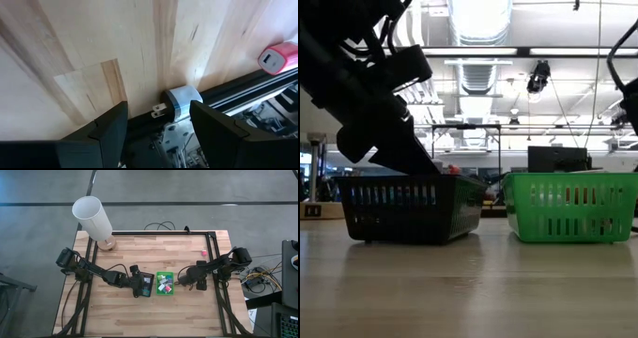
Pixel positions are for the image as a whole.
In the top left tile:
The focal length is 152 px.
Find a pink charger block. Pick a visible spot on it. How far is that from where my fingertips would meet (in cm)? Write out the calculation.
Where the fingertips would meet: pixel (163, 109), depth ≈ 10.9 cm
Pink charger block: pixel (278, 58), depth ≈ 17.1 cm
Ahead = object depth − fingertip depth = 17.1 − 10.9 = 6.2 cm
Right of the fingertips ≈ 13.8 cm
Down from the fingertips ≈ -4.7 cm
Distance = √(ahead² + right² + down²) = √(6.2² + 13.8² + (-4.7)²) = 15.8 cm
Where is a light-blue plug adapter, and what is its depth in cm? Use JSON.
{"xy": [182, 102], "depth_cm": 15.1}
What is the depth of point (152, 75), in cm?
13.7
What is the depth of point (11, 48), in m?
0.08
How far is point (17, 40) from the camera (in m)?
0.07
